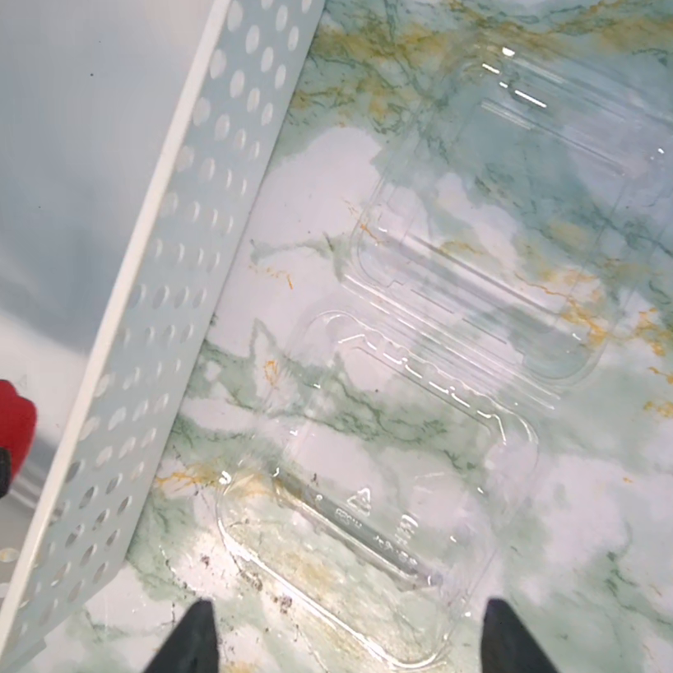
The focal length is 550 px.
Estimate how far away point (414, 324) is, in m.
0.234
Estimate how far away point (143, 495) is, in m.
0.256
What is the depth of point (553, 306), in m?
0.221
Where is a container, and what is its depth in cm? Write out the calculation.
Pixel: (382, 480)
Edges: (305, 607), (601, 69)
Apparent size = √((601 - 305)² + (607 - 69)²) = 614 px
Actual size ≈ 24.4 cm
Depth = focal length × actual size / apparent size = 550 × 24.4 / 614 = 21.9 cm
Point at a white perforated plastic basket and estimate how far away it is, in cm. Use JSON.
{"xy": [25, 21], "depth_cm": 27.4}
